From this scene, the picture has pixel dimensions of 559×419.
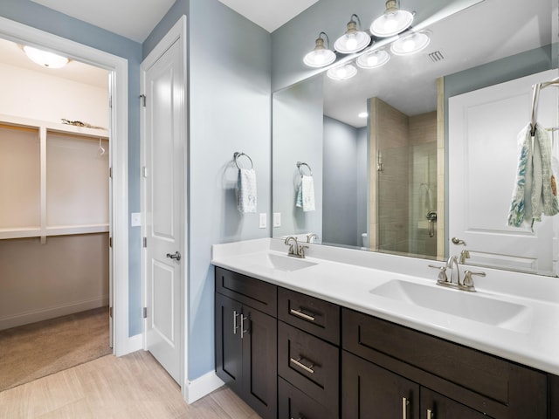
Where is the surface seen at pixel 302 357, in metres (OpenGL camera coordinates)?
(0.11, -0.68, -1.23)

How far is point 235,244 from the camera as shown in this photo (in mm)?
1915

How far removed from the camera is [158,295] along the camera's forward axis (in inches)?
82.4

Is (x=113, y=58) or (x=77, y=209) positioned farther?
(x=77, y=209)

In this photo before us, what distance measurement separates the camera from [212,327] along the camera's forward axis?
1.82 metres

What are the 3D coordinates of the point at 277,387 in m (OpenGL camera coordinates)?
(-0.01, -0.90, -1.36)

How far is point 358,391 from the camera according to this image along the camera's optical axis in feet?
3.36

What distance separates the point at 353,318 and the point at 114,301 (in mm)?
2009

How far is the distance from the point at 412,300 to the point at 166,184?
5.67 feet

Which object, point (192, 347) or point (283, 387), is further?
point (192, 347)

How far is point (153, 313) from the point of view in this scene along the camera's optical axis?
218 centimetres

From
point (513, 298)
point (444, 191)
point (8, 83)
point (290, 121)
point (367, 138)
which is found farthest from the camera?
point (8, 83)

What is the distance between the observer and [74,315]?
9.66 ft

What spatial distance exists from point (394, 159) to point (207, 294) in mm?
1431

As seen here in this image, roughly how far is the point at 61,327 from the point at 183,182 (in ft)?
7.37

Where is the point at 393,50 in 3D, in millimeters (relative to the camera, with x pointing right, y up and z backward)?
(631, 882, -1491)

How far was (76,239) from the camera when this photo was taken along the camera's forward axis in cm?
301

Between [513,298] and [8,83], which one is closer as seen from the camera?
[513,298]

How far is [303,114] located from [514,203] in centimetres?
141

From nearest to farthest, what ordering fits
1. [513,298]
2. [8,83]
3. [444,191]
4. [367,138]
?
1. [513,298]
2. [444,191]
3. [367,138]
4. [8,83]

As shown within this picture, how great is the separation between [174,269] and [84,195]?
2039 mm

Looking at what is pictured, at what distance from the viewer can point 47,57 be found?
233cm

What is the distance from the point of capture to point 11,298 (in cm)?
263
